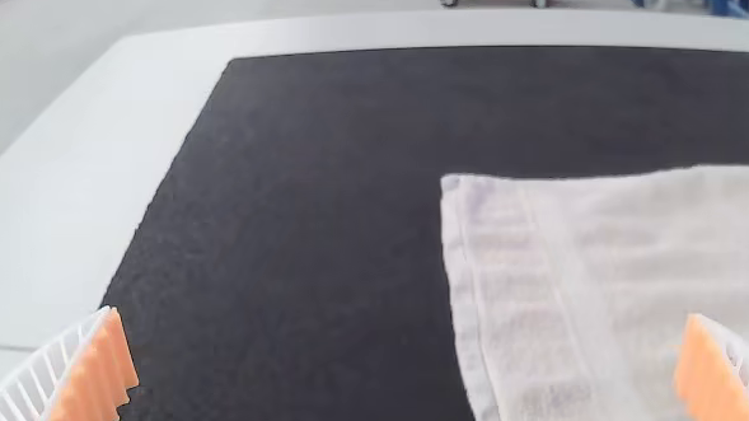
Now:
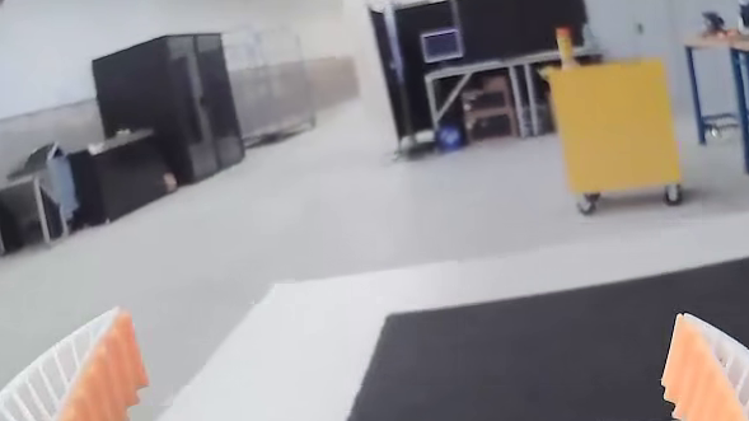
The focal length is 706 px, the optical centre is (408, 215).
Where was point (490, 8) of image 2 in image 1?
out of view
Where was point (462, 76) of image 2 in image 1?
out of view
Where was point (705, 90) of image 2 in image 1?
out of view
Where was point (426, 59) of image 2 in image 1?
out of view
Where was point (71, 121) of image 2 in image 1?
out of view
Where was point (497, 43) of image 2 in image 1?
out of view
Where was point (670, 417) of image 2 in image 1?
[524, 174]
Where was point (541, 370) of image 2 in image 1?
[384, 115]
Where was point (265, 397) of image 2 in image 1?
[99, 136]
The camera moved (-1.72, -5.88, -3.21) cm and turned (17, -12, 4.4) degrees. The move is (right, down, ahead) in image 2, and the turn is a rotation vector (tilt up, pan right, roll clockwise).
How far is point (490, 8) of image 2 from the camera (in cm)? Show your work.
In image 1: out of view, so can't triangulate
Depth by eye ≈ 645.7 cm
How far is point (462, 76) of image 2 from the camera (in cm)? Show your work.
In image 1: out of view, so can't triangulate
Depth by eye ≈ 666.4 cm
